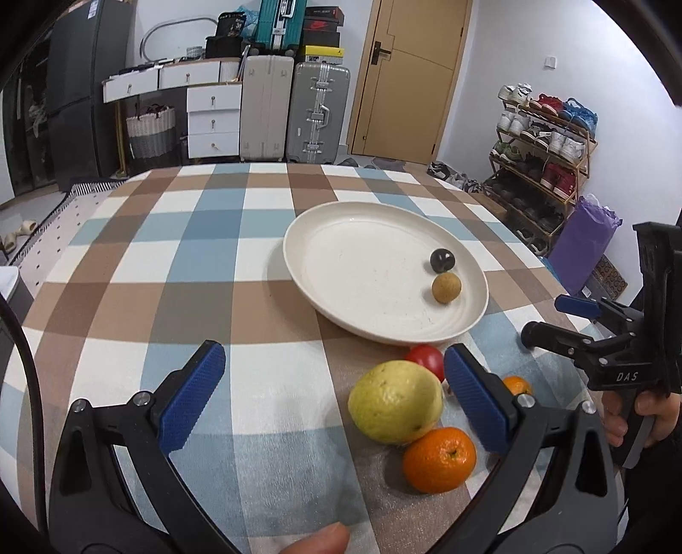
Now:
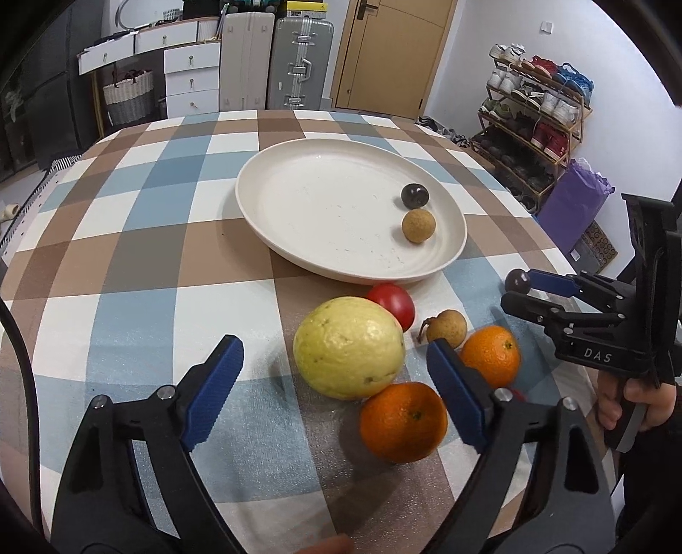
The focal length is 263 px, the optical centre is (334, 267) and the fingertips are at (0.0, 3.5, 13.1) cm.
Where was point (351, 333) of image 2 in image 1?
[405, 391]
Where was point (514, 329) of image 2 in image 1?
[529, 376]
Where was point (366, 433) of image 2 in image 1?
[409, 470]
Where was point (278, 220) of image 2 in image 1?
[321, 283]
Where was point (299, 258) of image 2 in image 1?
[344, 321]
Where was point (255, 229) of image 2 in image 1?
[303, 291]
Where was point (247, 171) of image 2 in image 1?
[291, 234]
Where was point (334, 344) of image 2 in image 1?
[392, 401]
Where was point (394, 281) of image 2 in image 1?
[430, 342]
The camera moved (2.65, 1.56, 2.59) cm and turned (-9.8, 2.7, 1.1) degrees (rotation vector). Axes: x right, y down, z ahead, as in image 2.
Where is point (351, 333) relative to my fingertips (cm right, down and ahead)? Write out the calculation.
Same point in image 1: (405, 391)
Lens distortion: too large to triangulate
Depth by eye ~ 12.0 cm
Right of the camera = (x - centre x) * depth / focal length = (351 - 334) * 12.0 / 263 = 0.8 cm
Down from the camera = (y - centre y) * depth / focal length = (333 - 267) * 12.0 / 263 = 3.0 cm
Offset = (right, down, depth) - fingertips = (0.8, 3.0, 12.0) - (0.0, 3.5, 13.1) = (0.8, -0.5, -1.1) cm
Would closing now pinch that exact spot? yes
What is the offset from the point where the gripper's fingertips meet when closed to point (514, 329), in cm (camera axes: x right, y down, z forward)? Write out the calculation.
Same point in image 1: (529, 376)
Lens distortion: too large to triangulate
Depth by eye ~ 20.5 cm
Right of the camera ~ 17.4 cm
Down from the camera ~ 6.0 cm
Offset = (right, down, depth) - fingertips = (17.4, 6.0, 20.5) - (0.0, 3.5, 13.1) = (17.4, 2.5, 7.4) cm
Would closing now pinch that exact spot? no
